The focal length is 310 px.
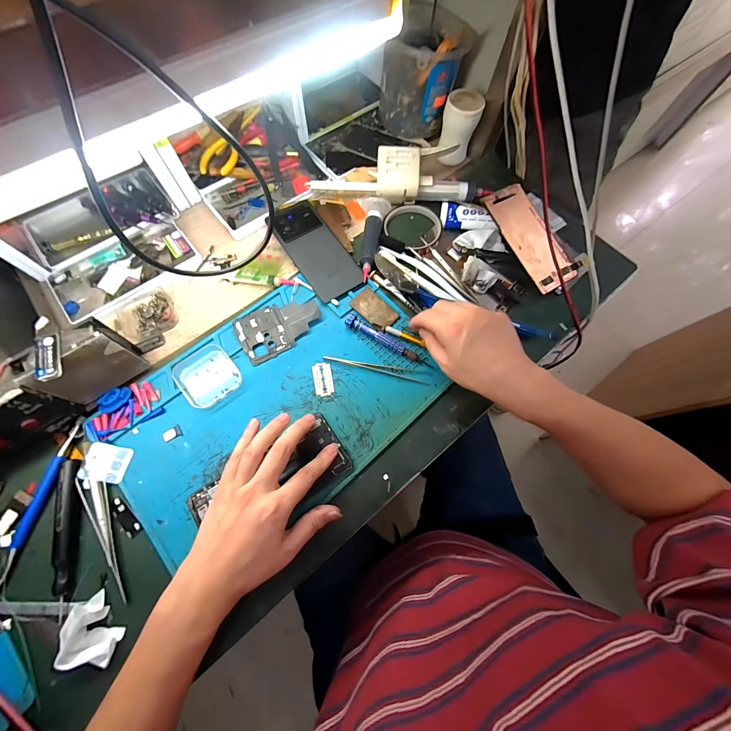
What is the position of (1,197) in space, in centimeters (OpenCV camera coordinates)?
(-41.2, -19.0, 34.9)

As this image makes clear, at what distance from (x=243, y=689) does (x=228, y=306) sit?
1116mm

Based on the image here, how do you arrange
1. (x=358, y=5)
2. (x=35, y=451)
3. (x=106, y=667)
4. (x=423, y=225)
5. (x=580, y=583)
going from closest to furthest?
(x=358, y=5) < (x=106, y=667) < (x=35, y=451) < (x=423, y=225) < (x=580, y=583)

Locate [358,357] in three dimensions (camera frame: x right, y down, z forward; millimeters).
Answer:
(-9, -10, 391)

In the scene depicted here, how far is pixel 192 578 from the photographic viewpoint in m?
0.26

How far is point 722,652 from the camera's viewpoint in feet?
0.61

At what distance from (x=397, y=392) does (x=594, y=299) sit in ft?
0.91

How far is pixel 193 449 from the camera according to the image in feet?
1.14

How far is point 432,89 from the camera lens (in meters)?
0.45

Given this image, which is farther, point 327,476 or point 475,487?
point 475,487

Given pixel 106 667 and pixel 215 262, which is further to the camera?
pixel 215 262

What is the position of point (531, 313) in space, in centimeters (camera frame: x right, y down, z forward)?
(23.2, -7.3, 43.3)

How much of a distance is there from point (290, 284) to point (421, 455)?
0.913 feet

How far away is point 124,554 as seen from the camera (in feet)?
1.02

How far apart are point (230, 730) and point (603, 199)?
313.3cm

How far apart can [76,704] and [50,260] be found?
0.49m

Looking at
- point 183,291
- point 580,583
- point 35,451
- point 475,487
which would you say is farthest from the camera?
point 580,583

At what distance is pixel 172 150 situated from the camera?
0.40 m

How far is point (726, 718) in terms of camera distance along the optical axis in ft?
0.53

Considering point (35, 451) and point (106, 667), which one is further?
point (35, 451)

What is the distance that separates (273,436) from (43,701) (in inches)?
11.62

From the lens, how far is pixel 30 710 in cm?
26.4

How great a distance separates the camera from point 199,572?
0.26m
